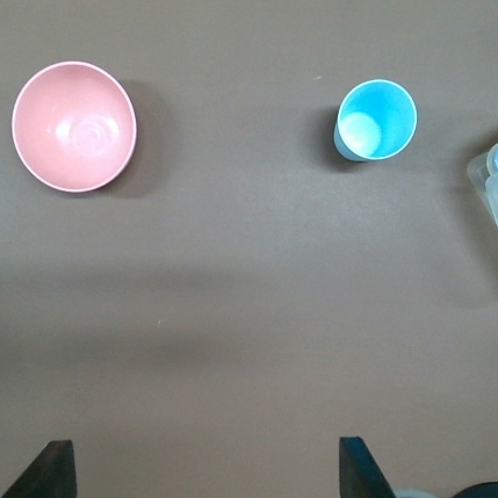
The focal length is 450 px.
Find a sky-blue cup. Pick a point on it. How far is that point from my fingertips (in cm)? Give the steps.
Where the fingertips would meet: pixel (208, 444), depth ≈ 16.4 cm
Sky-blue cup: pixel (375, 120), depth ≈ 50.7 cm
Forward = object depth - fingertip depth = 50.7 - 16.4 = 34.3 cm
Right of the fingertips ≈ 16.6 cm
Down from the fingertips ≈ -24.2 cm
Distance = √(forward² + right² + down²) = √(34.3² + 16.6² + (-24.2)²) = 45.1 cm
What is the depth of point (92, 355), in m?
0.56
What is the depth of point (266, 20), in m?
0.51
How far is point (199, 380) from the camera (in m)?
0.56
